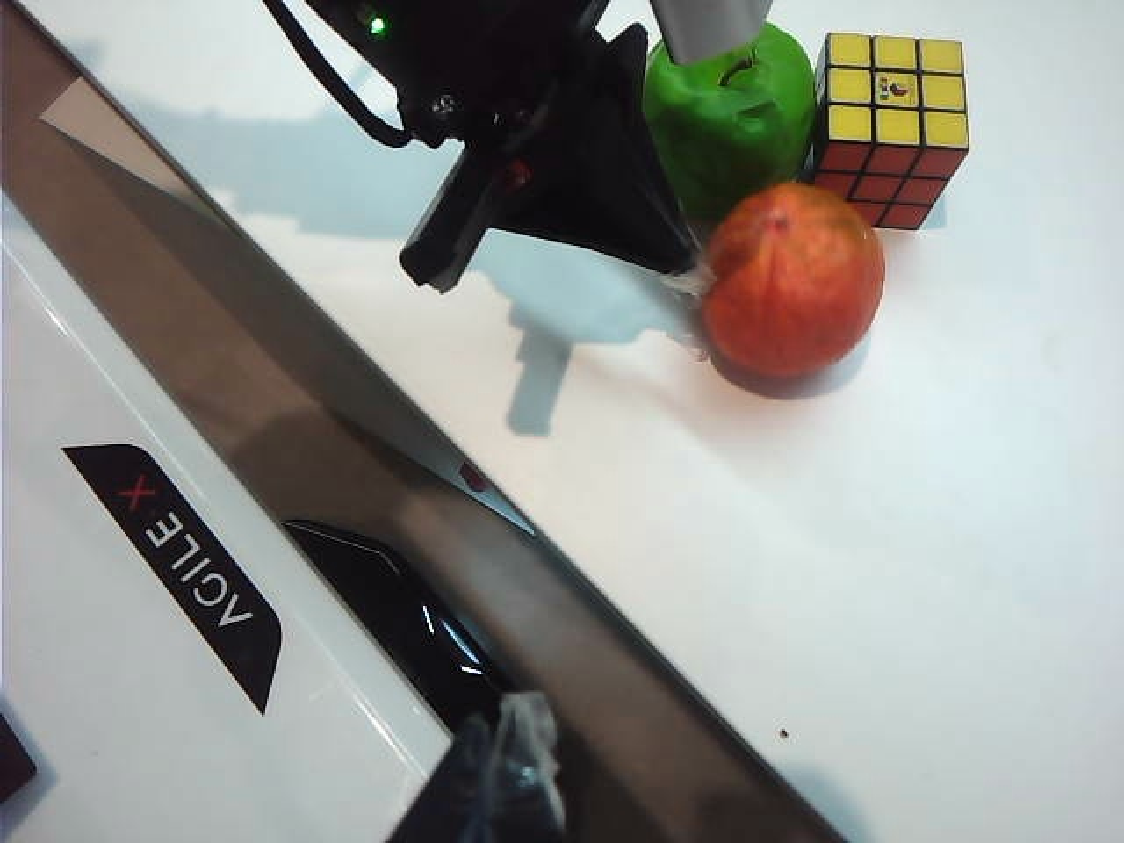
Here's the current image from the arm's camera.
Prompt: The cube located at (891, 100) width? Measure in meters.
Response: Roughly 0.059m.

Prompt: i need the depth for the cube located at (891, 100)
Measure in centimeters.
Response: Roughly 32.9cm.

